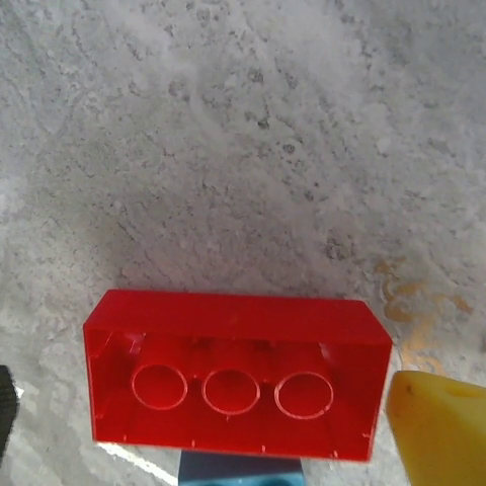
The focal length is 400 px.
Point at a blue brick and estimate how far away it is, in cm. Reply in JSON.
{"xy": [200, 468], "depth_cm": 10.3}
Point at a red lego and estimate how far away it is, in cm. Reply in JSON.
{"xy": [196, 372], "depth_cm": 8.9}
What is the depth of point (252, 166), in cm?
9.3
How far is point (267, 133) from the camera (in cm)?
9.1
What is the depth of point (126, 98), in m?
0.09
